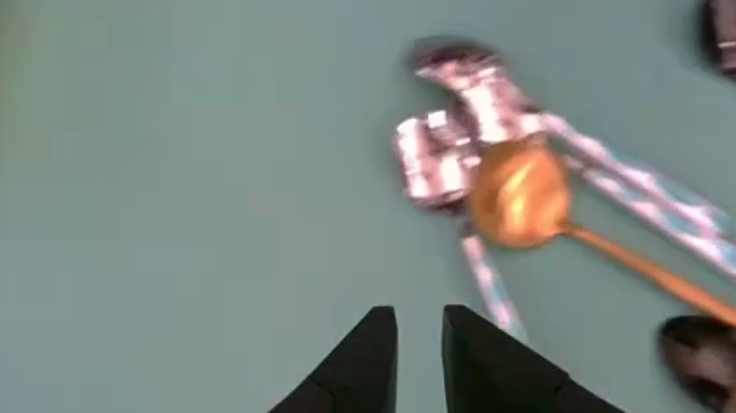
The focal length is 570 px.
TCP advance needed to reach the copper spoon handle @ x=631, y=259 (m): 0.143
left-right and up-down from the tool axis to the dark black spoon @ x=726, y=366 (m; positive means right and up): (0.145, -0.082)
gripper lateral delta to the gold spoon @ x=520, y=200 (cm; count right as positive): 5.9
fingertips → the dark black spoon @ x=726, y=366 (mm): 200
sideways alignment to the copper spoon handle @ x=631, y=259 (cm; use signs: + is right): 11.3
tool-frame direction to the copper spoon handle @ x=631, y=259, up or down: down
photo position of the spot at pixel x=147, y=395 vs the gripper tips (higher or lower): lower
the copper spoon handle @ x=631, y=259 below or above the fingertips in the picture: above
